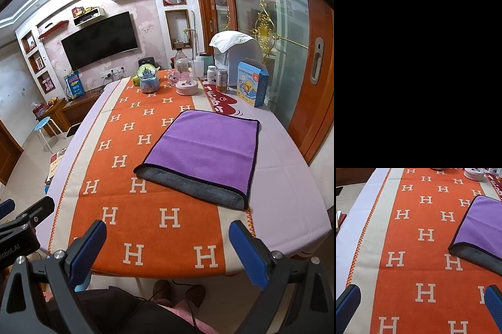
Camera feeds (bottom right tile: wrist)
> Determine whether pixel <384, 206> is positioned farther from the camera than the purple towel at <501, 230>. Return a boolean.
true
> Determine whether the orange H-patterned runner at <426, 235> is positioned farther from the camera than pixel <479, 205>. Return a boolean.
false
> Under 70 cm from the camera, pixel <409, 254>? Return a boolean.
true
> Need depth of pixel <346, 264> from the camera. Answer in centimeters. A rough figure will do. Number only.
38
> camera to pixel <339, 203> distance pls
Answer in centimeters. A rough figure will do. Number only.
181
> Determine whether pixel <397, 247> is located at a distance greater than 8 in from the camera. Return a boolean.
true
